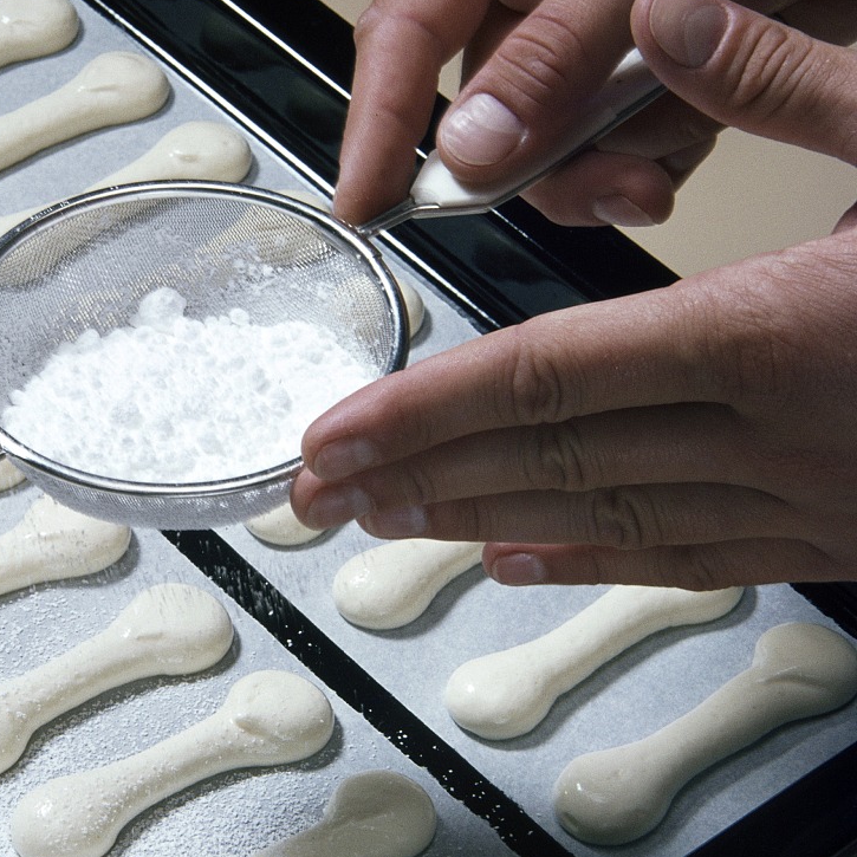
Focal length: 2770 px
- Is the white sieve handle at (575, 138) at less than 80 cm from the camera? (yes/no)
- yes
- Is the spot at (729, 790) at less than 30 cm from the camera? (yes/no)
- no
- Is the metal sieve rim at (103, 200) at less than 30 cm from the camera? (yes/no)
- no
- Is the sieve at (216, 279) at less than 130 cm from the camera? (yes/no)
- yes
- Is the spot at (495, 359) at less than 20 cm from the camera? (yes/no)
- no
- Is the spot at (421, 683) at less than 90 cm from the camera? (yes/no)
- yes
